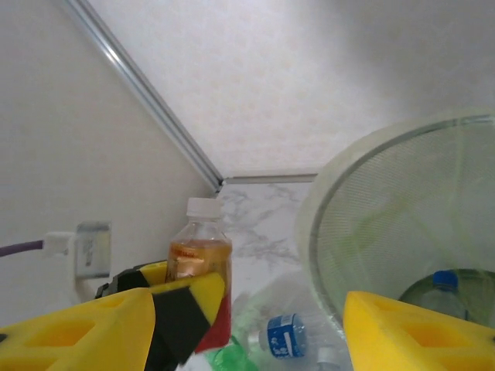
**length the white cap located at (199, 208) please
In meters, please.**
0.031 meters or so.

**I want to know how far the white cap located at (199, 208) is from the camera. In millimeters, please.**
It's about 283 millimeters away.

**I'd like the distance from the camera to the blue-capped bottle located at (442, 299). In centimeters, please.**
43.4 centimeters from the camera.

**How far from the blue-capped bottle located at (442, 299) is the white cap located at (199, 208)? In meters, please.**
My estimate is 0.385 meters.

